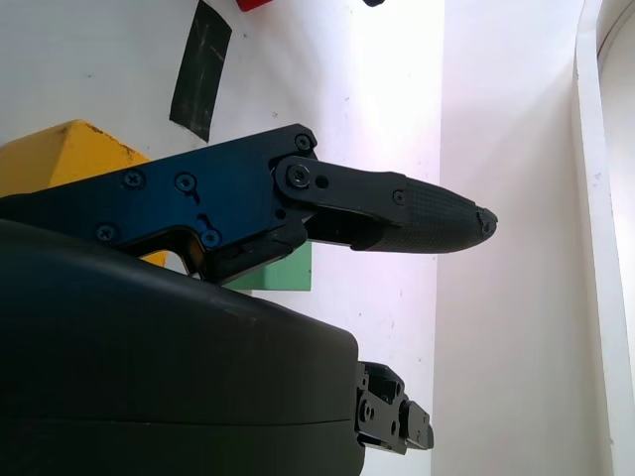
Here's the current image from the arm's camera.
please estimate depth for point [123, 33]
7.3 inches

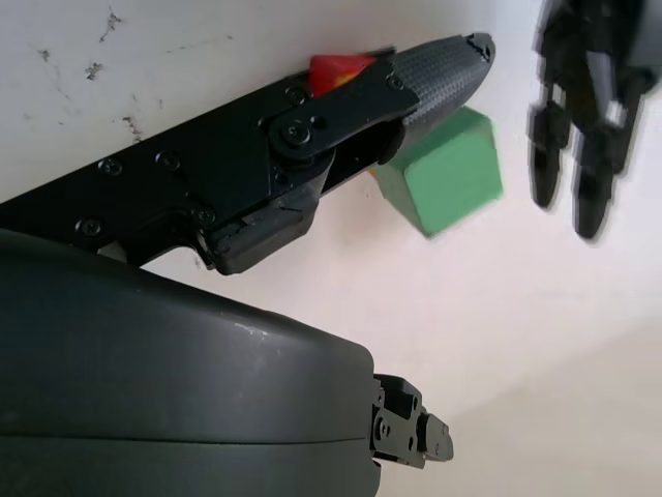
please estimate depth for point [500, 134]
14.4 inches

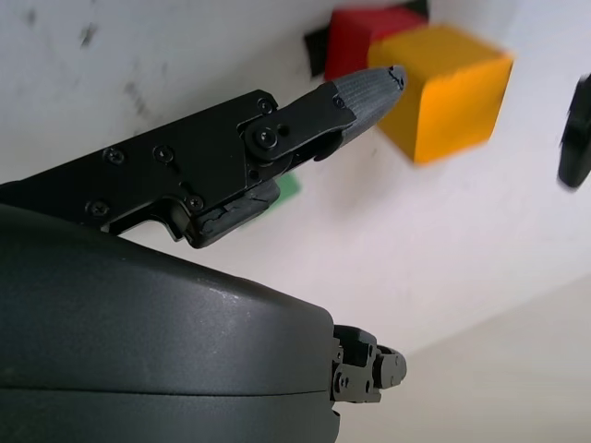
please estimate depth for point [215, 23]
7.6 inches

